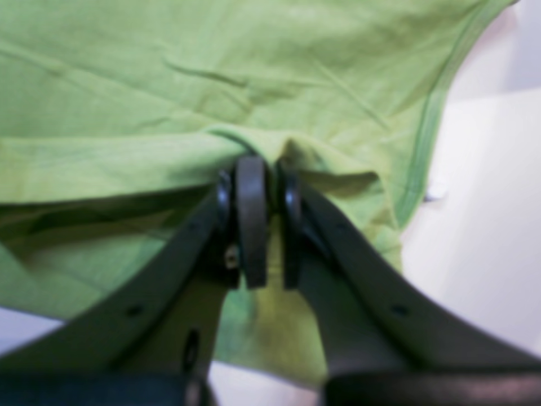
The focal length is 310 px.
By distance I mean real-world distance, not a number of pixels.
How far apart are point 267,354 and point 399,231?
0.299 ft

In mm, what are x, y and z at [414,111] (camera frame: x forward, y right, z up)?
(169, 79, 50)

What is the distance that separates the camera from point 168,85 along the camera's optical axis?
0.14 m

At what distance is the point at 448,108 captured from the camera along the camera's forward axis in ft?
0.57

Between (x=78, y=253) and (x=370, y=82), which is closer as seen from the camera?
(x=78, y=253)

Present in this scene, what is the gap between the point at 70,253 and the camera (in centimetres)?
12.9

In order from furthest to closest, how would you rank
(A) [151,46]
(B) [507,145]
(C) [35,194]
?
(B) [507,145], (A) [151,46], (C) [35,194]

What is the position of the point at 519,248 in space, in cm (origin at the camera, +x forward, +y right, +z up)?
(19.0, 15.3, -2.8)

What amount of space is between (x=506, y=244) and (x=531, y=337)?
0.07 m

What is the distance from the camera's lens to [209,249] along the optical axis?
7.9 centimetres

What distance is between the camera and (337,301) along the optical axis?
0.07 metres

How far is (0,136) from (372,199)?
160mm

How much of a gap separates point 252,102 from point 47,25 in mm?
94

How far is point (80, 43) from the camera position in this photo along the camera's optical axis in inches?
5.34

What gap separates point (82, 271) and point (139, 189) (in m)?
0.04

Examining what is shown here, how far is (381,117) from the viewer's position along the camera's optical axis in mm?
166

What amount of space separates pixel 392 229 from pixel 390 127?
0.06 meters

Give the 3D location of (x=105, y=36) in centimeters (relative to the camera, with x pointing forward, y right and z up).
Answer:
(13.8, -7.4, 7.5)

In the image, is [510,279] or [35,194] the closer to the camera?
[35,194]

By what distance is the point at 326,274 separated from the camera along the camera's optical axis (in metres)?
0.08

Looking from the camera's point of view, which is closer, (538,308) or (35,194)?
(35,194)

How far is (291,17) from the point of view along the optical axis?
15.2 cm

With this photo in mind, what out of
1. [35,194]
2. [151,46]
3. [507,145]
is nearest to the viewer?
[35,194]
